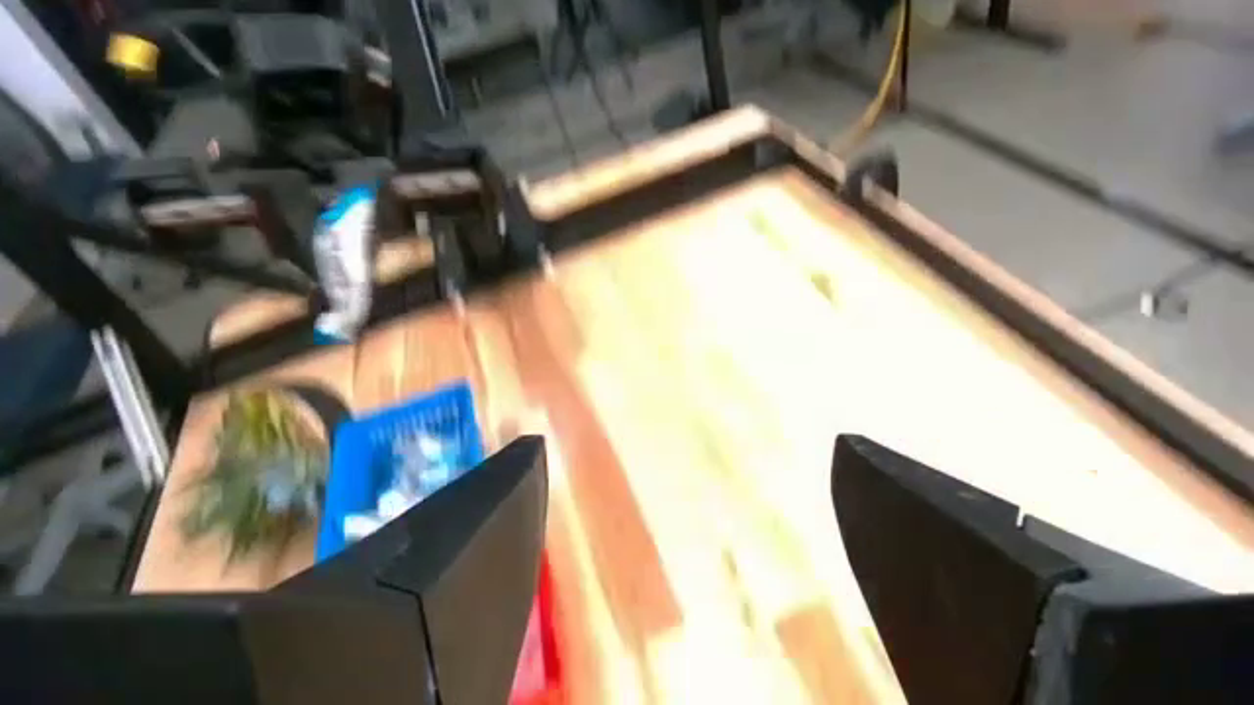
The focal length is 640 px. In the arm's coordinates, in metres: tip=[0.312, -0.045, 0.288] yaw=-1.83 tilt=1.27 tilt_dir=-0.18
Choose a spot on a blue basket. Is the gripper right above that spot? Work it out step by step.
Blue basket: pixel (437, 414)
Where the gripper would land: below the image
Offset right in the image ≈ -0.236 m
Offset up in the image ≈ 0.300 m
Image right, in the arm's axes = (cos(yaw), sin(yaw)) = (cos(-1.83), sin(-1.83)) = (-0.256, -0.967)
Image up, in the arm's axes = (-sin(yaw), cos(yaw)) = (0.967, -0.256)
Move = offset right · image right + offset up · image up = -0.236 · (-0.256, -0.967) + 0.300 · (0.967, -0.256) = (0.351, 0.151) m
Target = tip + move = (0.312, -0.045) + (0.351, 0.151) = (0.663, 0.106) m
Distance to move = √(0.351² + 0.151²) = 0.382 m
Lined up (within 0.02 m)? 0.382 ≥ 0.02, so no
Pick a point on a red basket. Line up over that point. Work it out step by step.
Red basket: pixel (537, 676)
Where the gripper would land: below the image
Offset right in the image ≈ -0.127 m
Offset up in the image ≈ 0.085 m
Image right, in the arm's axes = (cos(yaw), sin(yaw)) = (cos(-1.83), sin(-1.83)) = (-0.256, -0.967)
Image up, in the arm's axes = (-sin(yaw), cos(yaw)) = (0.967, -0.256)
Move = offset right · image right + offset up · image up = -0.127 · (-0.256, -0.967) + 0.085 · (0.967, -0.256) = (0.115, 0.101) m
Target = tip + move = (0.312, -0.045) + (0.115, 0.101) = (0.427, 0.056) m
Distance to move = √(0.115² + 0.101²) = 0.153 m
Lined up before moving (within 0.02 m)? 0.153 ≥ 0.02, so no
